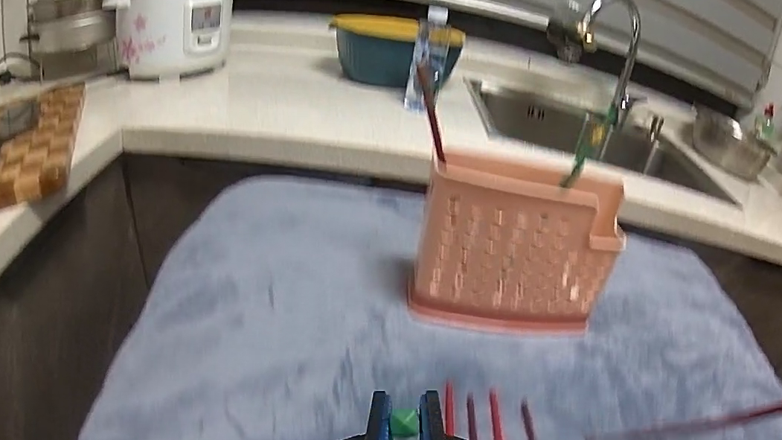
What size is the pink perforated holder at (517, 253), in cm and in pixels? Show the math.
True span ~ 15.6 cm
Opposite edges: (507, 330), (532, 163)
Span in pixels = sqrt((532 - 507)**2 + (330 - 163)**2) = 169 px
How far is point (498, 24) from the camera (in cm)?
104.0
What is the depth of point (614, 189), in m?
0.398
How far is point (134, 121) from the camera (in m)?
0.561
